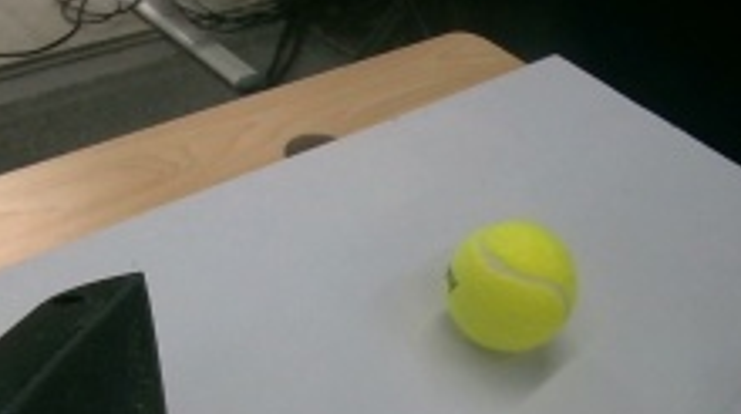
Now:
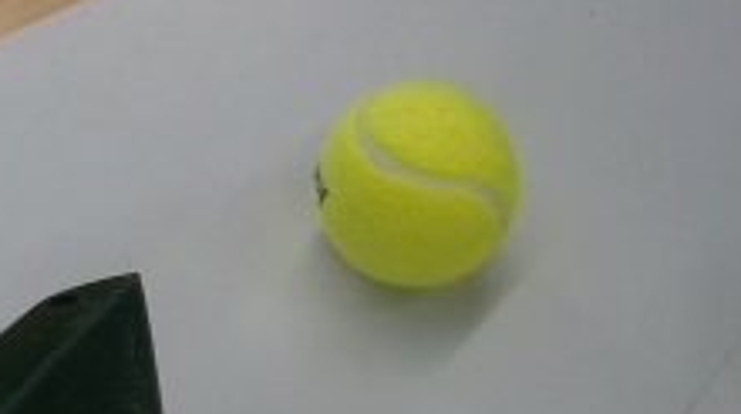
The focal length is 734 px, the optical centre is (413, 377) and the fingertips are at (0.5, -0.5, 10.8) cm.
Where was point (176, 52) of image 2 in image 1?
[341, 197]
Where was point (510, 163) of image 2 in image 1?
[573, 274]
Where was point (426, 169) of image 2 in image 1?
[522, 272]
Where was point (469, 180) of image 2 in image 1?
[548, 281]
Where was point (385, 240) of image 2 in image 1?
[490, 315]
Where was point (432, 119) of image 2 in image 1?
[528, 242]
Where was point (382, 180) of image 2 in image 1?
[494, 276]
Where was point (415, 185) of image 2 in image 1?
[515, 281]
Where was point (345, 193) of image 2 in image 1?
[469, 283]
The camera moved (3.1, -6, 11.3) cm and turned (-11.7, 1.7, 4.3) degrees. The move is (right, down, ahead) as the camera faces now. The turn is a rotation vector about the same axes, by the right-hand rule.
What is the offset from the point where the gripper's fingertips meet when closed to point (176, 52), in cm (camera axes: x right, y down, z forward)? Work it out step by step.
In image 1: (341, 197)
Lens distortion: small
With the camera's turn undone = (341, 197) rotated by (11.7, -1.7, -4.3) degrees = (292, 34)
Parallax in x = 292 - 176 = 116 px
Pixels from centre = 292 - 413 = -121 px
Depth = (focal length * move right - pixels from centre * move ahead) / parallax = (734 * 3.1 - (-121) * 11.3) / 116 = (2275.4 - (-1367.3)) / 116 = 3642.7 / 116 = 31.4 cm
Right of the camera ≈ -10.3 cm
Down from the camera ≈ -14.1 cm
Offset = (right, down, depth) - fingertips = (-10.3, -14.1, 31.4) - (0.5, -0.5, 10.8) = (-10.8, -13.6, 20.6) cm
Between the fingers? no
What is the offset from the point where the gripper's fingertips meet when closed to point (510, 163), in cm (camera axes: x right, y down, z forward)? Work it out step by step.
In image 1: (573, 274)
Lens distortion: small
With the camera's turn undone = (573, 274) rotated by (11.7, -1.7, -4.3) degrees = (544, 104)
Parallax in y = 104 - 163 = -59 px
Pixels from centre = 104 - 377 = -273 px
Depth = (focal length * move down - pixels from centre * move ahead) / parallax = (734 * (-6) - (-273) * 11.3) / (-59) = (-4404 - (-3084.9)) / (-59) = -1319.1 / (-59) = 22.4 cm
Right of the camera = (x - centre x) * depth / focal length = (510 - 413) * 22.4 / 734 = 3.0 cm
Down from the camera = (y - centre y) * depth / focal length = (163 - 377) * 22.4 / 734 = -6.5 cm
Offset = (right, down, depth) - fingertips = (3.0, -6.5, 22.4) - (0.5, -0.5, 10.8) = (2.5, -6.0, 11.6) cm
Between the fingers? no
